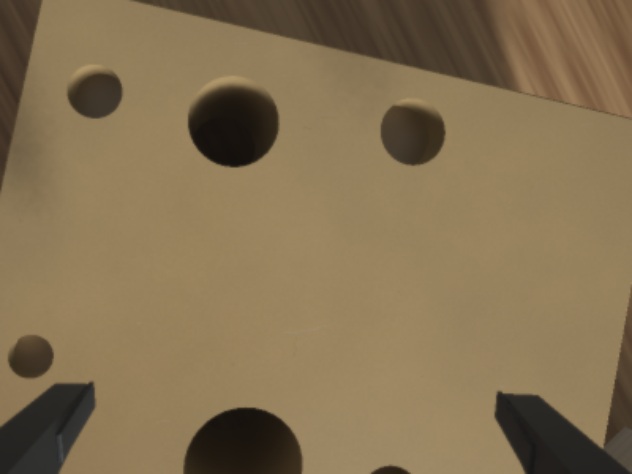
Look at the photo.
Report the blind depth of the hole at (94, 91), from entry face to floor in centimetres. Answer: 1.0
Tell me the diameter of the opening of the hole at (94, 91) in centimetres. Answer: 1.3
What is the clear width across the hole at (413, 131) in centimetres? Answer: 1.7
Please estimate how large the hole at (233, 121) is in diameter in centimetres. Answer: 2.2
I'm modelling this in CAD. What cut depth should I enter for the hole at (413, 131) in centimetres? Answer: 1.1
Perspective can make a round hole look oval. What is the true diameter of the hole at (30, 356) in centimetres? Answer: 1.0
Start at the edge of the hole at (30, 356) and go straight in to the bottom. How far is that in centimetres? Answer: 0.5
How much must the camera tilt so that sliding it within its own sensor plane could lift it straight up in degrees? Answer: 79
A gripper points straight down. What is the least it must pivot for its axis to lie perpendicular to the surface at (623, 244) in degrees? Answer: 0
